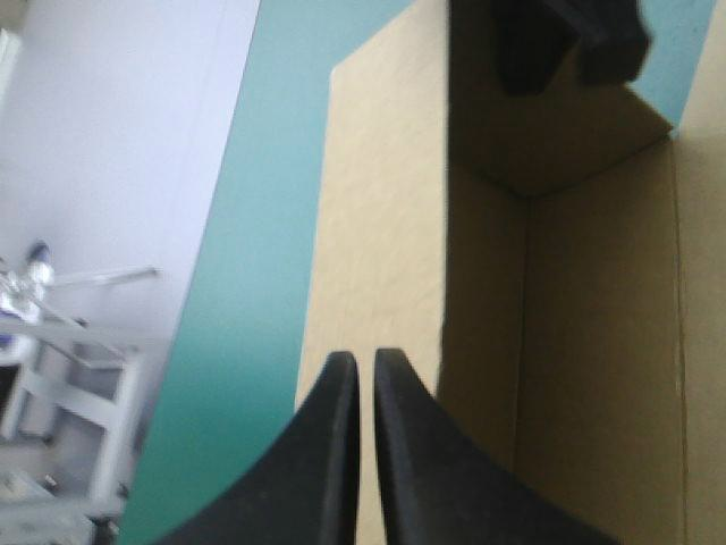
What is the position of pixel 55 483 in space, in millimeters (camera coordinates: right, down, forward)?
(-1353, 1066, 2530)

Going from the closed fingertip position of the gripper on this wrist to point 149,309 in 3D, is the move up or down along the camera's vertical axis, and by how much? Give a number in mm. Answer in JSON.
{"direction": "down", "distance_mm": 241}

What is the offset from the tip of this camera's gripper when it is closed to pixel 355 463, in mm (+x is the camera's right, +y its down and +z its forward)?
(-2, 8, -19)

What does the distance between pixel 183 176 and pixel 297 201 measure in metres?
2.049

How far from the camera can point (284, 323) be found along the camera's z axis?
0.556m

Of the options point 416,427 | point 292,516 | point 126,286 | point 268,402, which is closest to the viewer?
point 292,516

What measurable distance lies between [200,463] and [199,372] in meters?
0.096

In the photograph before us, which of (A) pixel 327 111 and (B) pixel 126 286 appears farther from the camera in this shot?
(B) pixel 126 286

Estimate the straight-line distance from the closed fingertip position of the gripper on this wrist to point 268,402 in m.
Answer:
0.449

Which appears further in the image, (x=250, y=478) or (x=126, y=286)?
(x=126, y=286)

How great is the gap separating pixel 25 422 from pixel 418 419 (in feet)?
10.772

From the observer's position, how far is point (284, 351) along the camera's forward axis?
54.6 cm

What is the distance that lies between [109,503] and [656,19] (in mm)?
2311

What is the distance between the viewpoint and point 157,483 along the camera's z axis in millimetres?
632

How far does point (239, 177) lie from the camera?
2.200 ft

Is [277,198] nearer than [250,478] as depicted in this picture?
No

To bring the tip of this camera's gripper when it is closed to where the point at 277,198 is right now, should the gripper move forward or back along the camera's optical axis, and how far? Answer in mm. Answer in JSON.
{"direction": "forward", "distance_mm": 490}

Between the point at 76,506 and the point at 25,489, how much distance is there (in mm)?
573

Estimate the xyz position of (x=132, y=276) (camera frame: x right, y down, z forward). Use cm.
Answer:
(-101.0, 14.3, 251.9)

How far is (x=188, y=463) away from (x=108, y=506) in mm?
1802

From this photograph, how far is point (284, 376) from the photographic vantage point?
1.762ft

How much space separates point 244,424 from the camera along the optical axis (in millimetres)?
559

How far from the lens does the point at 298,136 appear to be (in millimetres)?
609

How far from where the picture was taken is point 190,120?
8.478 feet

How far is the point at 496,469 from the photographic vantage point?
0.241ft

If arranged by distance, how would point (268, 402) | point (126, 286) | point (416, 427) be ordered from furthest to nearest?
point (126, 286) → point (268, 402) → point (416, 427)

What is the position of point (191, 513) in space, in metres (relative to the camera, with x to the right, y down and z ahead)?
(-0.170, 0.275, 0.577)
